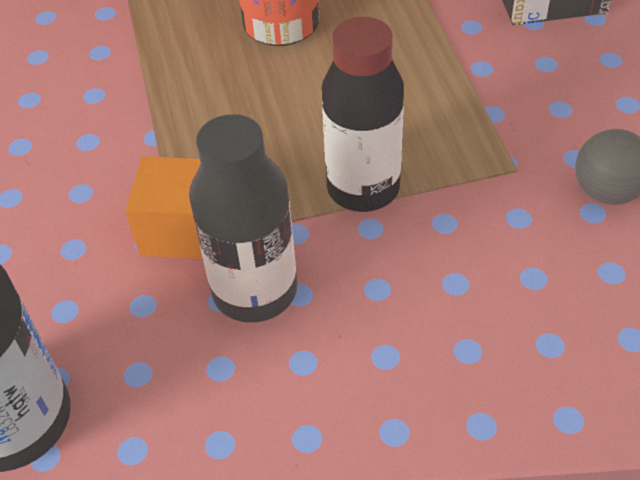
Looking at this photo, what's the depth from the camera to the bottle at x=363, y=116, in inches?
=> 18.6 in
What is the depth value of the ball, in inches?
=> 19.7 in
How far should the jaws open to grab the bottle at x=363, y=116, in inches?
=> 1.6 in
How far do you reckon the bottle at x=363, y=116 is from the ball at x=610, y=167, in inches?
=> 5.5 in
